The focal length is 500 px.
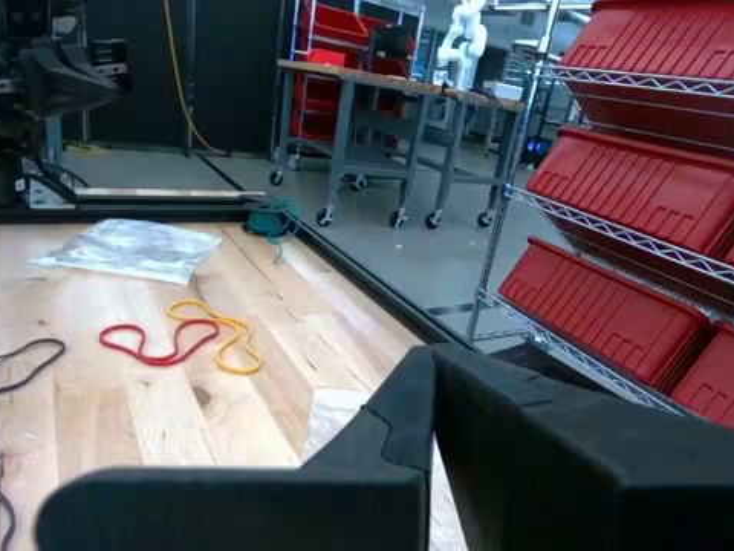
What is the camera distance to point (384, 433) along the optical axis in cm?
6.7

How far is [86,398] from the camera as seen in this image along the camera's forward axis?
13.69 inches

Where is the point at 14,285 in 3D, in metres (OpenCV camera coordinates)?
(-0.338, 0.010, 0.480)

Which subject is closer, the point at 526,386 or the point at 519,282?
the point at 526,386

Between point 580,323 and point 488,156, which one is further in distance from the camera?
point 488,156

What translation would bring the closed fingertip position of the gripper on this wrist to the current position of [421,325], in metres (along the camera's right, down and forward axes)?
(0.043, 0.032, 0.404)

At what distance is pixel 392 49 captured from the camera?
428.1 cm

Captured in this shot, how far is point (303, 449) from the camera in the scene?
33.3cm

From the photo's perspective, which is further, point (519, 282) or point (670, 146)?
point (519, 282)

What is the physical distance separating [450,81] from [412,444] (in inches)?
151.54

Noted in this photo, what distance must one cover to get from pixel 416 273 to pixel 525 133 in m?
1.523

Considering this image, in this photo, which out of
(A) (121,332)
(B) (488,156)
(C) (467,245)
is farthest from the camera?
(B) (488,156)

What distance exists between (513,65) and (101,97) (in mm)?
4081

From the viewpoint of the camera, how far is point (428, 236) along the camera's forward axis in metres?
3.580

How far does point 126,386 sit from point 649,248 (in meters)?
1.082

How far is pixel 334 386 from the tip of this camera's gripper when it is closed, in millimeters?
308

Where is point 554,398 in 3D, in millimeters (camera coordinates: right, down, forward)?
(25, 16, 64)

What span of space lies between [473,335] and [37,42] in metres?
1.424

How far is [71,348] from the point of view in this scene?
15.75 inches

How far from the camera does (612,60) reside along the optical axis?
1.176m

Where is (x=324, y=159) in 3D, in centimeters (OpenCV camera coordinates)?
(-40.8, -113.0, 486.8)

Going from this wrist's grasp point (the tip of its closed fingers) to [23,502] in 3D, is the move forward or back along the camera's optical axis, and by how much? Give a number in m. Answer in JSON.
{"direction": "forward", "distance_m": 0.156}

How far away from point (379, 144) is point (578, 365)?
3337 mm

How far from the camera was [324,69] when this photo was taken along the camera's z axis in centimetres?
339.8

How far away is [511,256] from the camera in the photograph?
340.1 cm

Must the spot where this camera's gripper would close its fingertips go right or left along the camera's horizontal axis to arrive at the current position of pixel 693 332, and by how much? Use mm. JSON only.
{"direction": "right", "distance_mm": 754}

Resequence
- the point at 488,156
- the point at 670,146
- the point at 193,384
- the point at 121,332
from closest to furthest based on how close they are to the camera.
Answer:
the point at 193,384
the point at 121,332
the point at 670,146
the point at 488,156
